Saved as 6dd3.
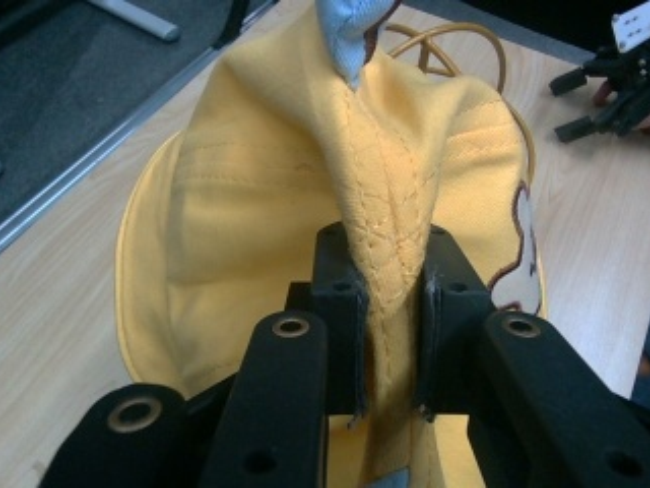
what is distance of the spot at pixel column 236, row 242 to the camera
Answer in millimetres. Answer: 152
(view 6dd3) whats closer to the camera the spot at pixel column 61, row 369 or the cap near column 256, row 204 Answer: cap near column 256, row 204
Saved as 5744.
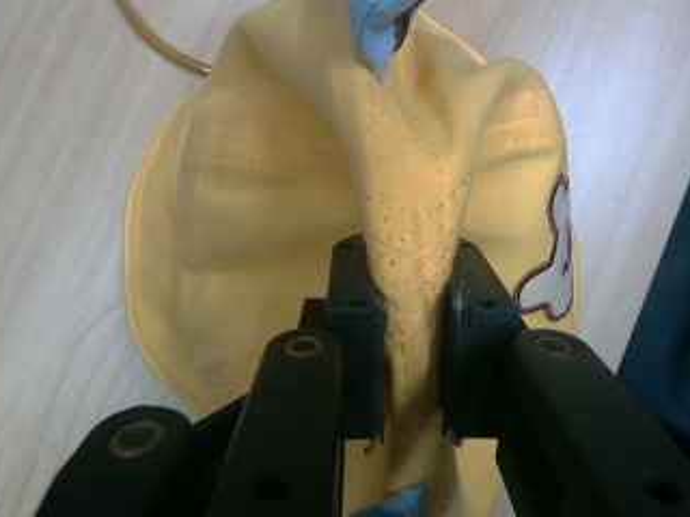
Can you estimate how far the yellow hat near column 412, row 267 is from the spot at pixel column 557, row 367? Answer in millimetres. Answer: 31
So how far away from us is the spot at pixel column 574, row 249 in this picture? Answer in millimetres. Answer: 230
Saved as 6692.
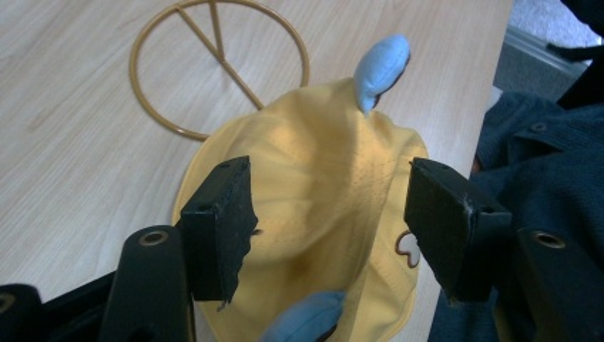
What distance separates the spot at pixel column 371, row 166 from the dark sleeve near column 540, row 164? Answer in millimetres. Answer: 276
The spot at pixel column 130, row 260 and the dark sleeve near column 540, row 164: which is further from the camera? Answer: dark sleeve near column 540, row 164
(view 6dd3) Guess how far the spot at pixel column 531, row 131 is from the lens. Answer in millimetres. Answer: 536
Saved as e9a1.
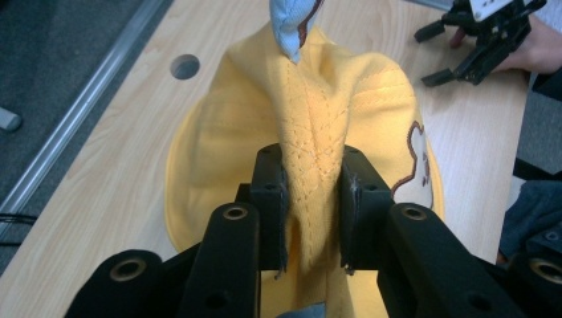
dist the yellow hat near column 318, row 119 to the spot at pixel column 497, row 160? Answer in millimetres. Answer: 425
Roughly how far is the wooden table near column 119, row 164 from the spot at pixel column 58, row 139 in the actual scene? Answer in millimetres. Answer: 956
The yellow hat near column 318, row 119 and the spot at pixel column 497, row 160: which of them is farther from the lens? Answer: spot at pixel column 497, row 160
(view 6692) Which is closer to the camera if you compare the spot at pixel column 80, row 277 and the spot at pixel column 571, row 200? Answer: spot at pixel column 80, row 277
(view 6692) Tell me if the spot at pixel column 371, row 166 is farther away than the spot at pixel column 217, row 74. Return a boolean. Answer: false
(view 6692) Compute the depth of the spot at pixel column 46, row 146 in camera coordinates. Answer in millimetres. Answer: 243
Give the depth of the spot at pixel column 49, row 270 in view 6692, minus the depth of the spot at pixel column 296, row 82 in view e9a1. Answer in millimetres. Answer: 123
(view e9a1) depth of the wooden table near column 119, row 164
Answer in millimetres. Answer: 429
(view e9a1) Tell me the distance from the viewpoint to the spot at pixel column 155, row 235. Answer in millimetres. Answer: 396
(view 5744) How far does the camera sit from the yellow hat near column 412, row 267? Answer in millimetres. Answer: 88
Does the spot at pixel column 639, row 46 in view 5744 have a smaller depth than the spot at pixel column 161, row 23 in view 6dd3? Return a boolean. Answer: true
